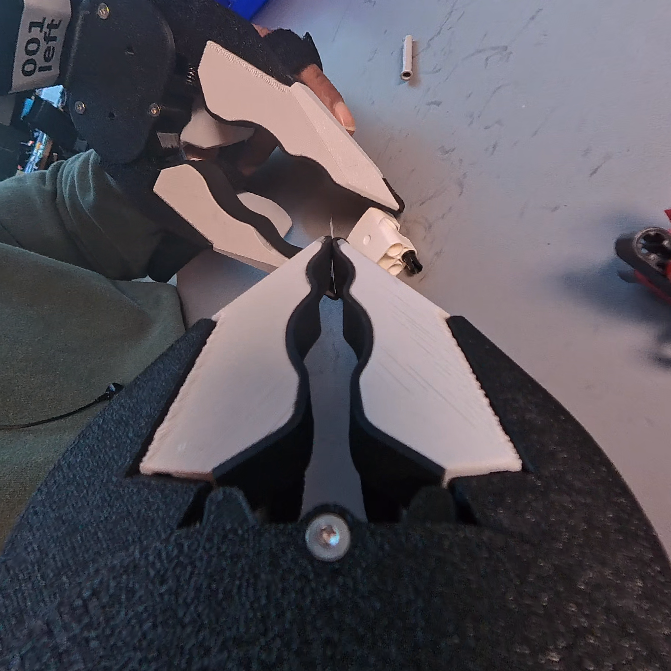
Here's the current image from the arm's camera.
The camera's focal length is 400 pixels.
Using depth, how far is the spot at pixel (25, 415) from the spot at pixel (245, 408)?
a. 204.0cm
b. 46.7cm
c. 97.6cm
d. 22.4cm

d

Using depth, how far is the spot at pixel (512, 71) from the spot at pixel (648, 463)?
a. 13.3cm
b. 20.4cm
c. 31.2cm

a

Using depth, how far is the spot at pixel (85, 227) from the spot at pixel (90, 185)?
a. 8.5cm
b. 2.3cm
c. 4.4cm
d. 16.6cm

c

How far away from the viewer does the spot at pixel (301, 111) sit?
a. 31.0cm
b. 21.2cm
c. 45.4cm
d. 14.5cm

d

Estimate the camera's range to the spot at pixel (90, 185).
a. 32.2cm
b. 66.1cm
c. 7.6cm
d. 15.7cm

a

please estimate depth for the spot at pixel (512, 71)
a. 6.6cm
b. 13.5cm

b

